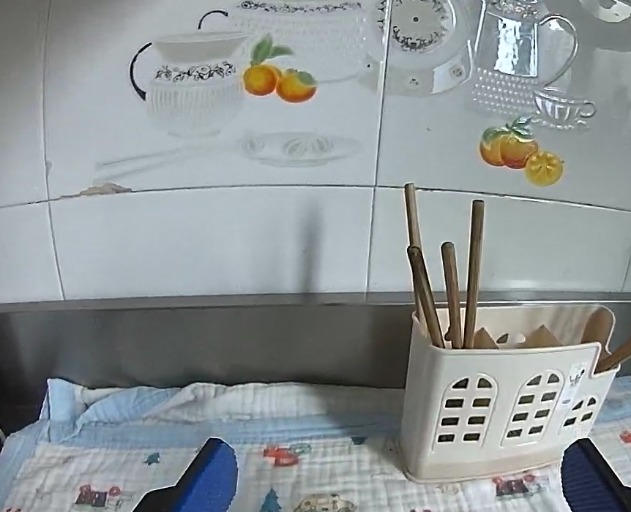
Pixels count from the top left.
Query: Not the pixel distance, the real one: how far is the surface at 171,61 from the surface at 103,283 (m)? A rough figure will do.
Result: Taking depth into account, the surface at 171,61 and the surface at 103,283 are 0.23 m apart.
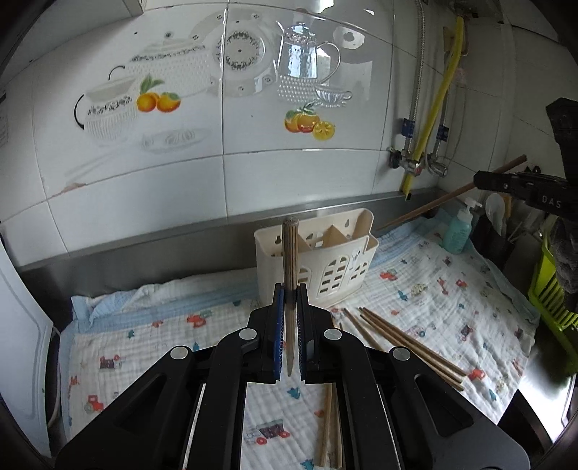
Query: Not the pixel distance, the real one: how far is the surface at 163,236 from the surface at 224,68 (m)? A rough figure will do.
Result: Taking depth into account, the surface at 163,236 and the surface at 224,68 are 0.27 m apart.
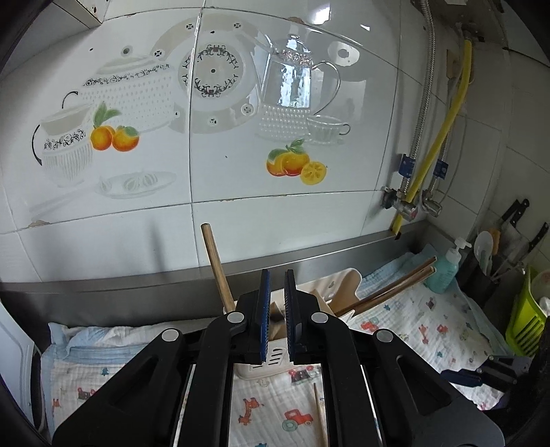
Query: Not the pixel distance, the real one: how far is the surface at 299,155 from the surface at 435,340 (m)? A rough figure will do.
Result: Taking depth into account, the surface at 299,155 and the surface at 435,340 are 0.47 m apart.
